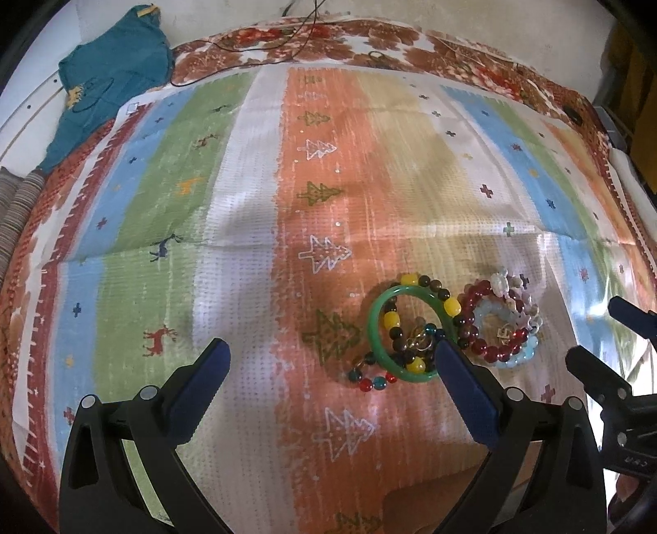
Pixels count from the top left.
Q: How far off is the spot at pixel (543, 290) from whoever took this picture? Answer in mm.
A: 190 mm
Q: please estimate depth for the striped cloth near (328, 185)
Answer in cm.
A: 23.1 cm
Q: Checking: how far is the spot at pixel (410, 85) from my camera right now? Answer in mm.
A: 361 mm
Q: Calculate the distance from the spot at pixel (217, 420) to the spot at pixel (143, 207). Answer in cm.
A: 22.6 cm
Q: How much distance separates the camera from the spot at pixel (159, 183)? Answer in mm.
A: 226 mm
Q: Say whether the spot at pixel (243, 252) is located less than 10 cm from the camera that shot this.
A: No
